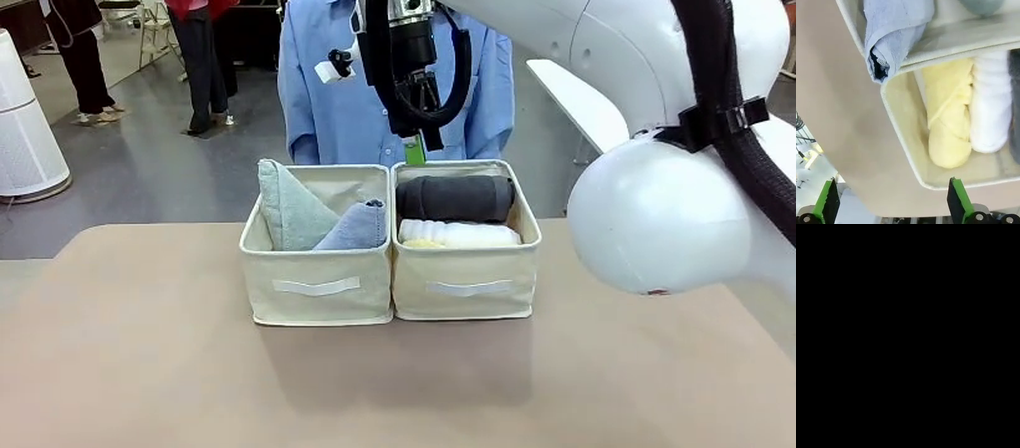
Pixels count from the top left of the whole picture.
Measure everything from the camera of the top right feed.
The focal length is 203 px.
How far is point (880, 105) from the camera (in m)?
0.426
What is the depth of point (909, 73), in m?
0.345
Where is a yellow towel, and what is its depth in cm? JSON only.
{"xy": [949, 116], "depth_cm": 30.9}
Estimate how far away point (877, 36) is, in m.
0.158
